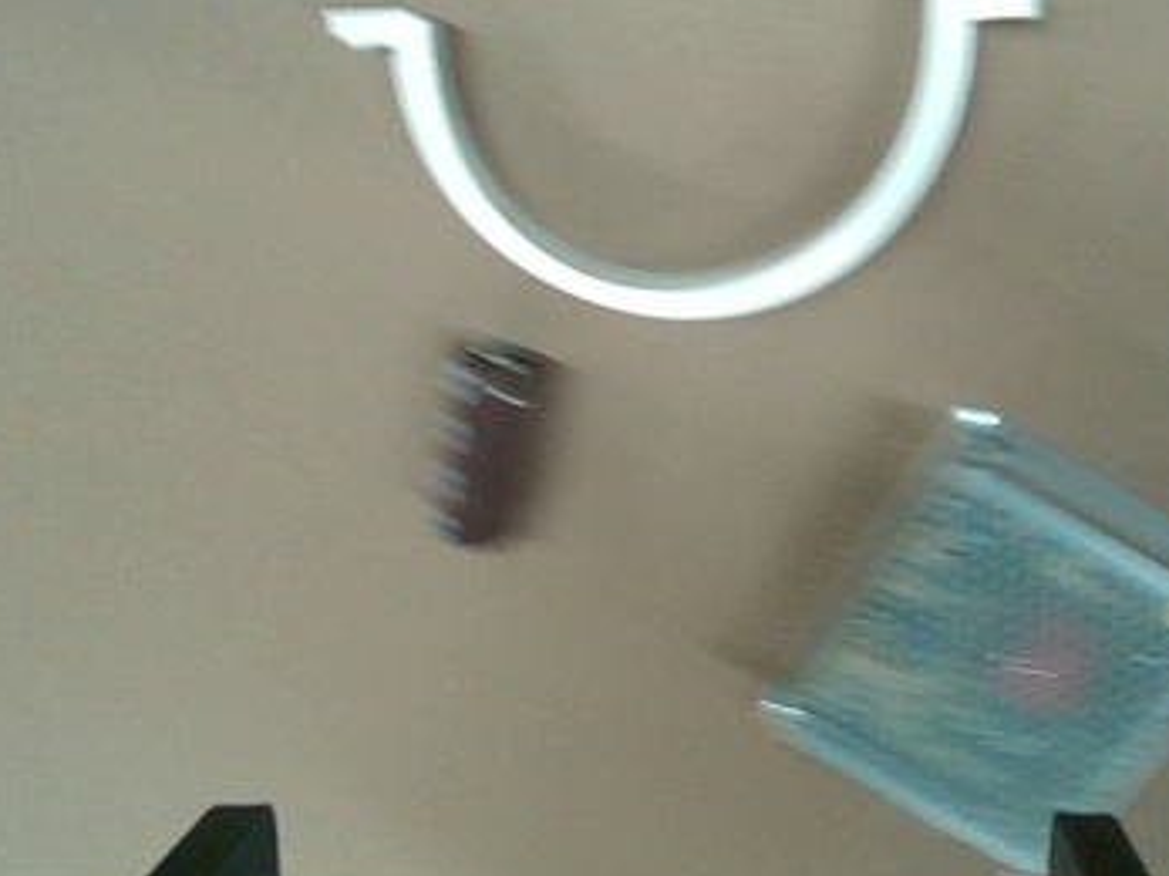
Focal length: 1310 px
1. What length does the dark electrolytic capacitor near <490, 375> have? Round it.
About 0.07 meters, I think.
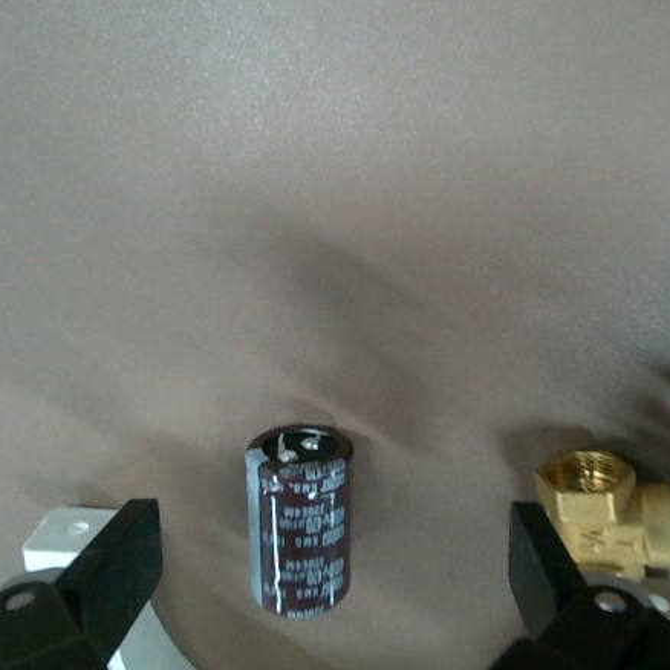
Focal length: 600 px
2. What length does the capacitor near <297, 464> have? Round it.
About 0.05 meters, I think.
